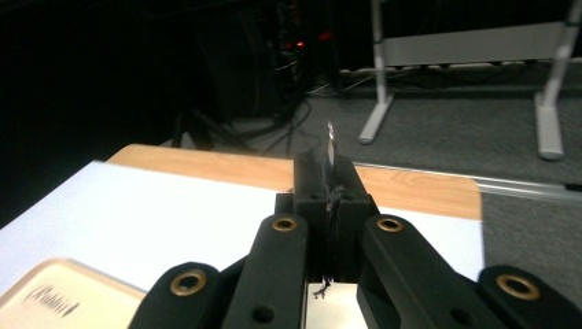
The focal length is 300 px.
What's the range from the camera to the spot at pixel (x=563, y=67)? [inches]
49.2in
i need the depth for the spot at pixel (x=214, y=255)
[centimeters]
40.1cm
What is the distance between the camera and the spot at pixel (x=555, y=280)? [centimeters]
83.4cm
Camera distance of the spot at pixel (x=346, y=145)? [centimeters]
155.2cm
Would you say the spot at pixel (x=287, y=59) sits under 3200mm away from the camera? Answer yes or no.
yes
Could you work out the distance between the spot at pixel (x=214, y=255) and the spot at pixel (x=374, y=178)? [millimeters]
262mm
